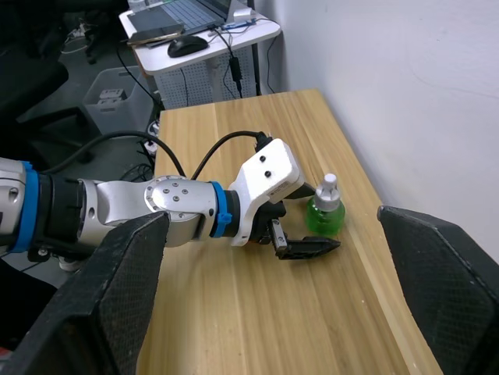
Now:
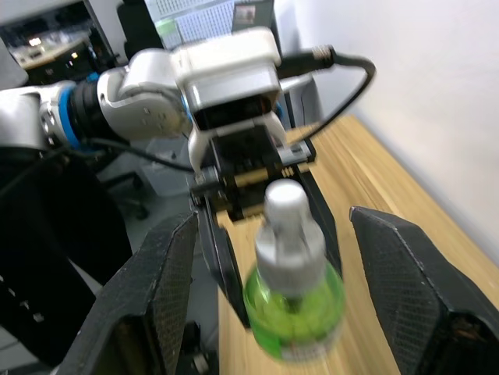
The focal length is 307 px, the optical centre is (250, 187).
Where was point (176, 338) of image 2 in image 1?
on the gripper
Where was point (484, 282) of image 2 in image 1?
hidden
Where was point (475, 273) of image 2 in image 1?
hidden
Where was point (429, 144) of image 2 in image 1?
[391, 144]
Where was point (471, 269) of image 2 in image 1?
hidden
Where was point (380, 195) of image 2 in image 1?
hidden
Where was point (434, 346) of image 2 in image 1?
on the gripper
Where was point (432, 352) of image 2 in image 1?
on the gripper
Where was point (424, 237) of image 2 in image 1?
on the gripper
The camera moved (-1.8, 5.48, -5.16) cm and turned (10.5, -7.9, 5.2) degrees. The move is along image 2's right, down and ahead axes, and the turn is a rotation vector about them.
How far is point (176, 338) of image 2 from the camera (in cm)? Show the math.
In image 1: it moves with the camera, so can't triangulate
Estimated depth ≈ 7.4 cm
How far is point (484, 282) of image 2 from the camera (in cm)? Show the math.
In image 1: hidden, so can't triangulate
Estimated depth ≈ 29.1 cm
